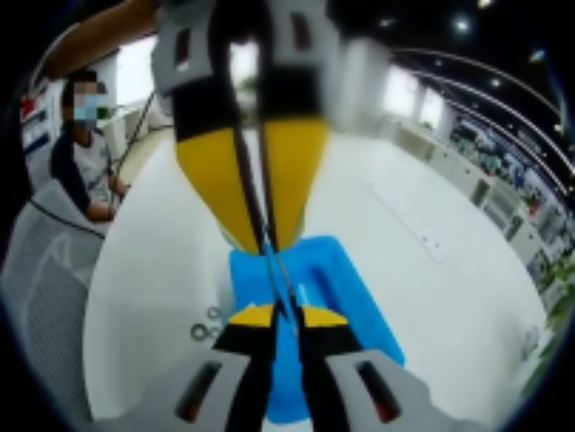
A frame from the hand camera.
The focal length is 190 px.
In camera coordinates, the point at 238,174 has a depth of 59 millimeters.
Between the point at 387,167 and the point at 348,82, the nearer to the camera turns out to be the point at 387,167.
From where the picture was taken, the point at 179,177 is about 384 millimeters away.
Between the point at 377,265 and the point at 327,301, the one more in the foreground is the point at 327,301.
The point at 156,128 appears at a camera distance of 3255 millimeters.
